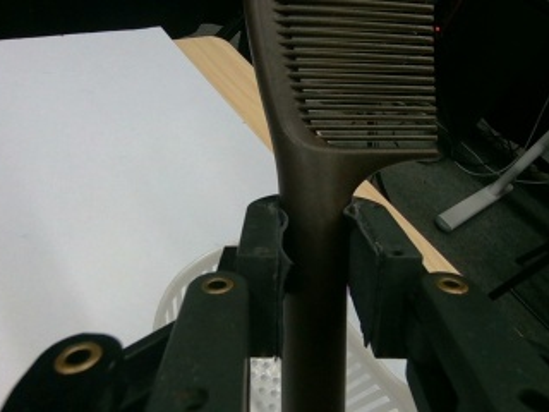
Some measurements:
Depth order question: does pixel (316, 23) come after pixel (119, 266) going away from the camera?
Nope
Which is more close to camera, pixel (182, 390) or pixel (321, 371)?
Pixel (182, 390)
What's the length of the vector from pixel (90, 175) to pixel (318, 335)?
28.8 centimetres
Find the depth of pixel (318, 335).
9.0 centimetres
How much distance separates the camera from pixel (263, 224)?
8.4 centimetres
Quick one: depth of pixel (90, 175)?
31.8 centimetres
